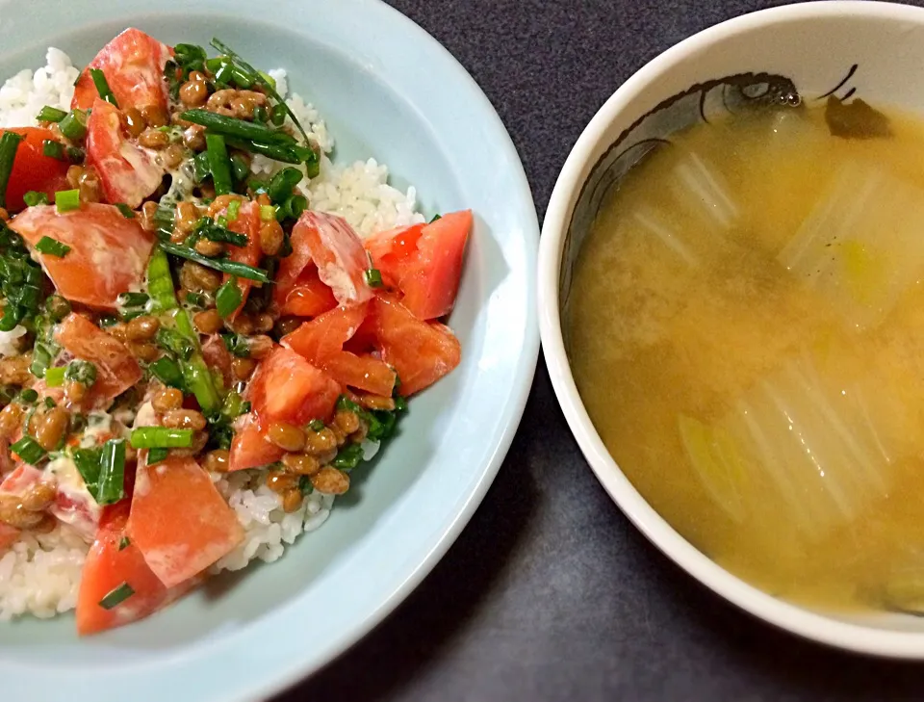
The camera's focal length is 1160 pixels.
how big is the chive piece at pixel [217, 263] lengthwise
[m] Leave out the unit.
0.029
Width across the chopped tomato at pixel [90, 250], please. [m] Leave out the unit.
0.026
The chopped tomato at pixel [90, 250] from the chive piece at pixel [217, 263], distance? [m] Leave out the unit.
0.032
